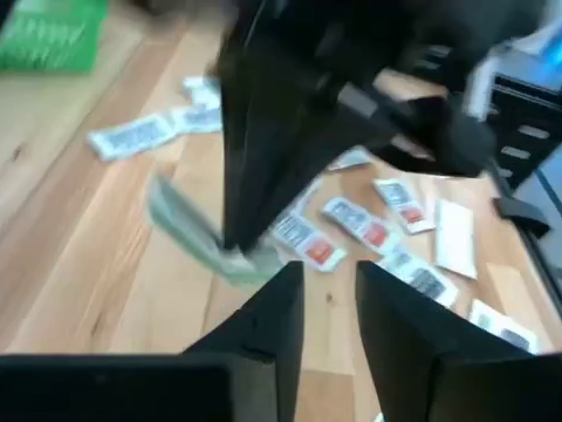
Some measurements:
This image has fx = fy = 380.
[request] Range to point 274,329?
[reply] Estimated at 0.066 meters.
[request] In this image, which is closer: point 197,46 or point 87,197?
[reply] Looks like point 87,197.
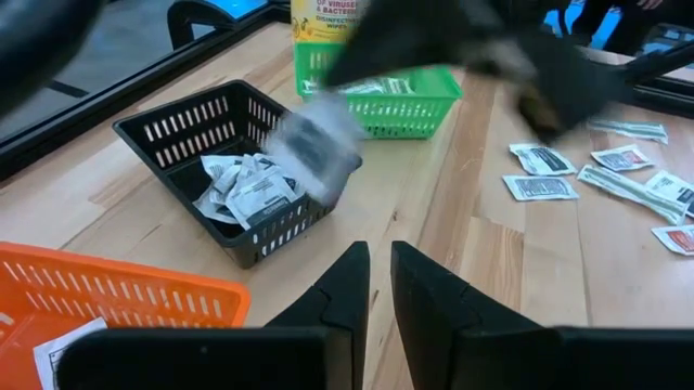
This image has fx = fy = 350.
[request] Range to point 64,213?
[reply] Estimated at 0.265 meters.
[request] In this image, which is closer: point 121,15 or point 545,197?
[reply] Looks like point 545,197.
